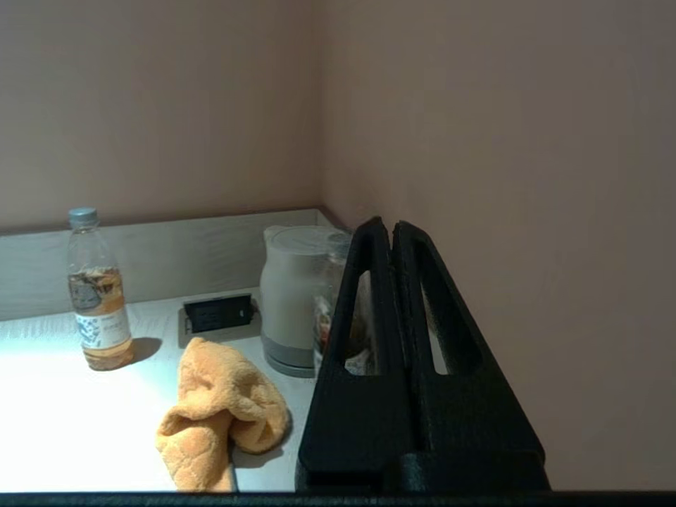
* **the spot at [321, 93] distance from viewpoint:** 80.4 centimetres
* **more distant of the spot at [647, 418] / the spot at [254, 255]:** The spot at [254, 255]
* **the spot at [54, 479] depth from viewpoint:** 49.1 centimetres
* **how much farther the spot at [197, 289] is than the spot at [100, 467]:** 36.5 centimetres
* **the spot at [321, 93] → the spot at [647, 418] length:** 69.4 centimetres
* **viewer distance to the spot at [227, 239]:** 84.7 centimetres
